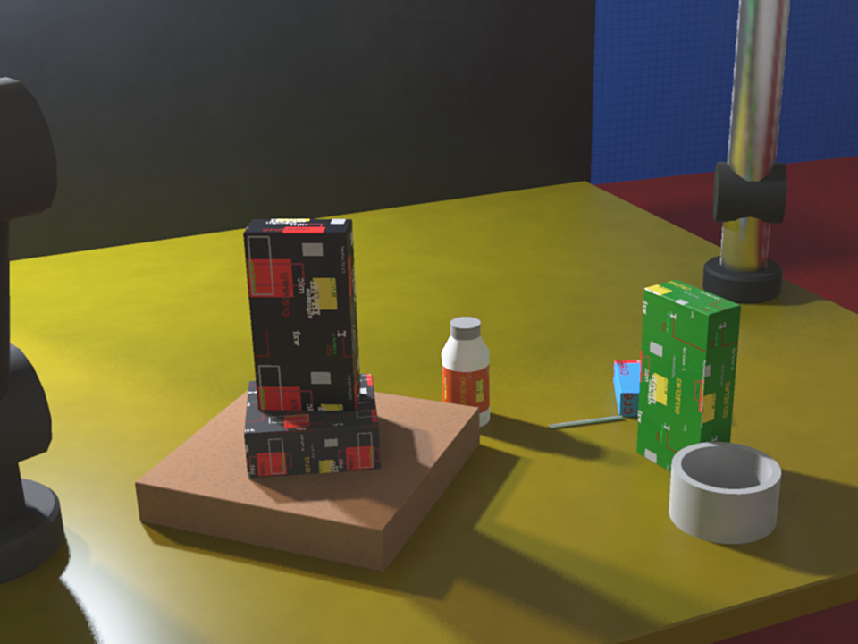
**Question:** Compare the depth of the spot at x=769, y=638 and the bottle at x=466, y=367. Which is farther?
**Answer:** the spot at x=769, y=638

**Question:** Range to the box at x=303, y=314? I need it in inches.
**Answer:** about 40.7 inches

**Question:** ok so the spot at x=388, y=386 and the spot at x=528, y=276, which one is further away from the camera in this shot
**Answer:** the spot at x=528, y=276

